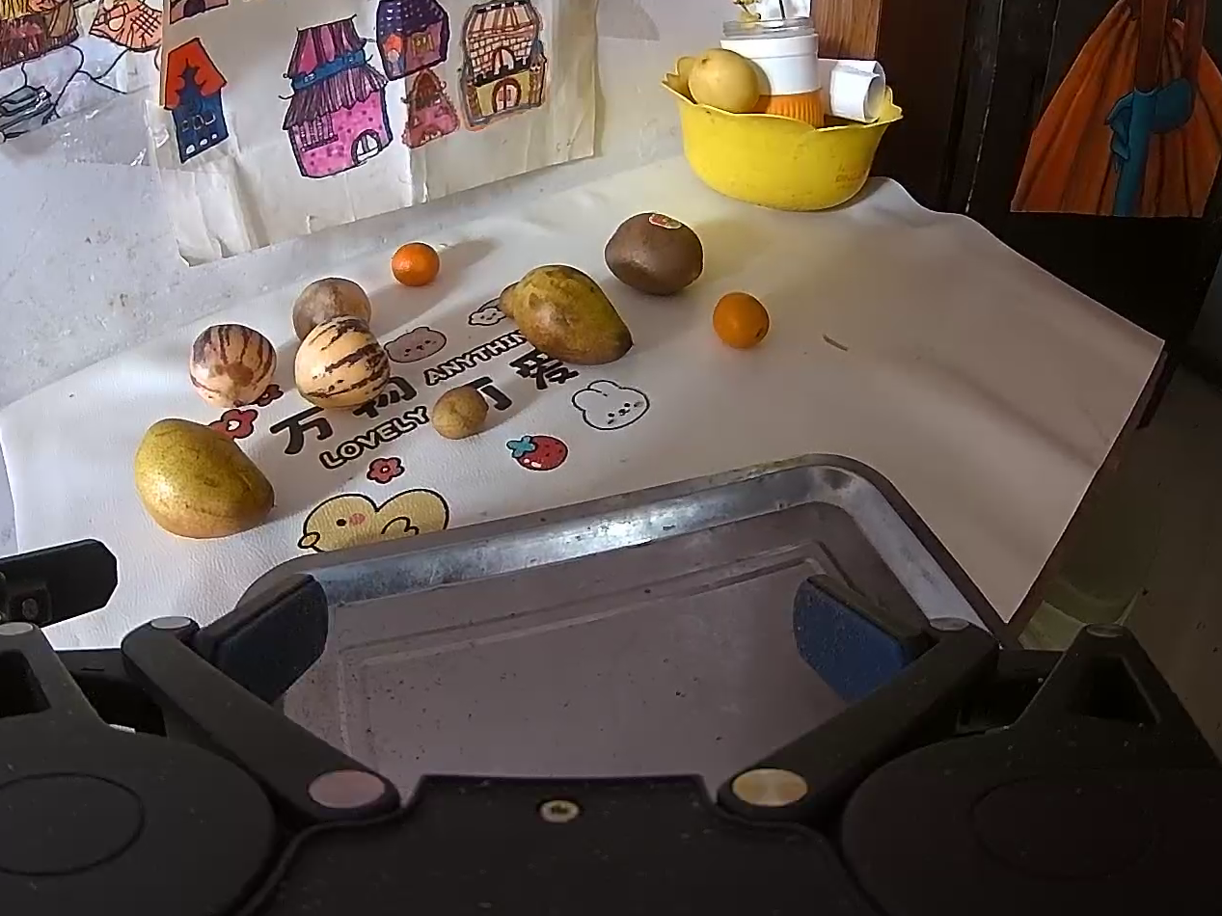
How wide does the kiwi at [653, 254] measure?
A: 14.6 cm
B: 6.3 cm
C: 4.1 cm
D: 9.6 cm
B

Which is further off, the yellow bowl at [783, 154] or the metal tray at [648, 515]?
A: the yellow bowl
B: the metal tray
A

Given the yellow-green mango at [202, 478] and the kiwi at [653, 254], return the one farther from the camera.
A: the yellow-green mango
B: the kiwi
B

